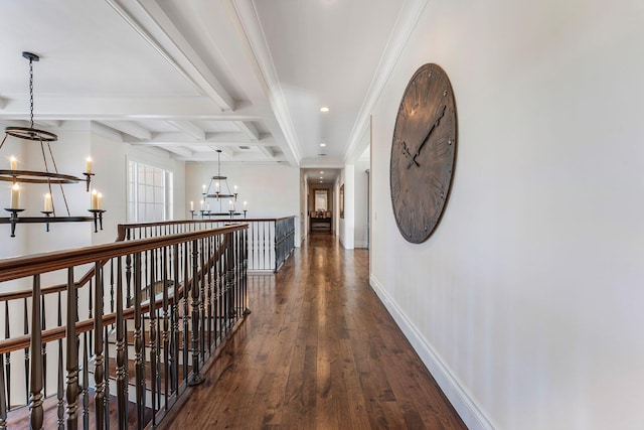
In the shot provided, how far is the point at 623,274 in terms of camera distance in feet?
2.48

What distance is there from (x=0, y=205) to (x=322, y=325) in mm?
5286

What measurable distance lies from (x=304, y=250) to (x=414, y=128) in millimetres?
6107

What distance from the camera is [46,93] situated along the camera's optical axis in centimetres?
368

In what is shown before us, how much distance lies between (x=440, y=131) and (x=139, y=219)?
7.11 meters

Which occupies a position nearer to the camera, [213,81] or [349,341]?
[349,341]

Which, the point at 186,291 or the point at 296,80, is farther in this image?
the point at 296,80

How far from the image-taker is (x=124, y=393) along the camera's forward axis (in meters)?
1.29

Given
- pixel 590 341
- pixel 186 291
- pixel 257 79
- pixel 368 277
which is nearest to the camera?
pixel 590 341

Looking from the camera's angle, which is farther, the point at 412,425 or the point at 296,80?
the point at 296,80

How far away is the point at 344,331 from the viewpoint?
2650mm

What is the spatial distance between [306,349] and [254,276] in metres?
2.75

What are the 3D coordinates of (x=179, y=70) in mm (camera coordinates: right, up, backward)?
(-1468, 1484, -2951)

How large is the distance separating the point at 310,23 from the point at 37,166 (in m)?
5.55

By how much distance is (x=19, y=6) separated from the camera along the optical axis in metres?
2.13

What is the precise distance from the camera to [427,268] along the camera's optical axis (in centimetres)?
207

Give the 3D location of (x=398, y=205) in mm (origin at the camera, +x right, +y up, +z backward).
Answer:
(702, 83, -2609)

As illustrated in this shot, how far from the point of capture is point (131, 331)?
339 centimetres

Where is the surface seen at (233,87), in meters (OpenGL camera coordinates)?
(-1.09, 1.58, -3.54)

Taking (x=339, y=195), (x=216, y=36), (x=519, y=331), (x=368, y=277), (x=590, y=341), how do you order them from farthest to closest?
(x=339, y=195) → (x=368, y=277) → (x=216, y=36) → (x=519, y=331) → (x=590, y=341)

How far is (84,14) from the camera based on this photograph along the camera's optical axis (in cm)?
224

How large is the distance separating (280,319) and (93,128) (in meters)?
5.10

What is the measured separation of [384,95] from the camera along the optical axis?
326 cm
